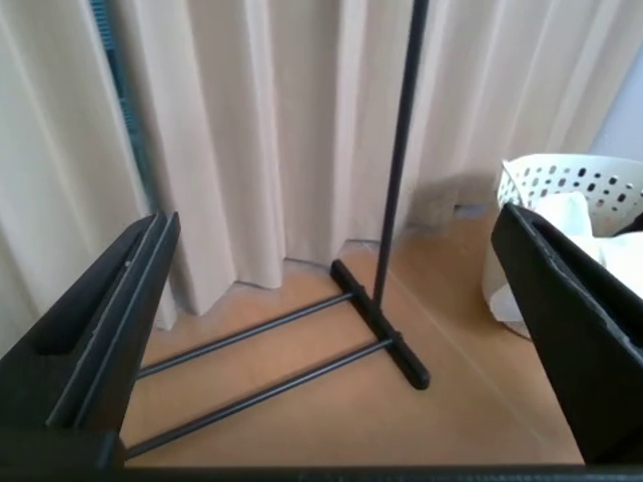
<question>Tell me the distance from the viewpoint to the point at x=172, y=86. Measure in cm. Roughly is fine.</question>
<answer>73 centimetres</answer>
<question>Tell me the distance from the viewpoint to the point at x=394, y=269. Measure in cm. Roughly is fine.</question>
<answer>124 centimetres</answer>
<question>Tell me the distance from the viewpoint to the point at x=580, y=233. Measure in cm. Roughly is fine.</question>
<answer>85 centimetres</answer>
